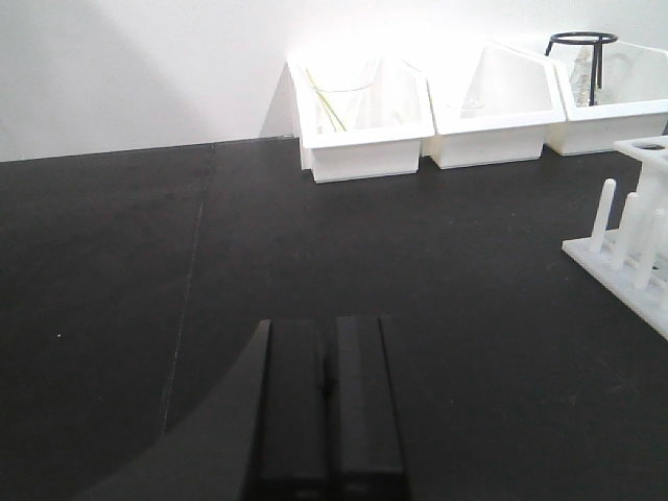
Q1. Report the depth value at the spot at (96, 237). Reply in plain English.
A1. That's 53.7cm.

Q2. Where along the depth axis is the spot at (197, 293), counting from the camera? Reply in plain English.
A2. Looks like 43.5cm.

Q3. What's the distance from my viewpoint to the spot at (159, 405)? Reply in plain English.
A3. About 32.7cm.

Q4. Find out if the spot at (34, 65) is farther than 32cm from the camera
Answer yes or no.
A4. yes

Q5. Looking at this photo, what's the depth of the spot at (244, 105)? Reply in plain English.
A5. That's 77.8cm.

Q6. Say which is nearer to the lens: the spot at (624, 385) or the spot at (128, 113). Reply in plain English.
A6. The spot at (624, 385) is closer to the camera.

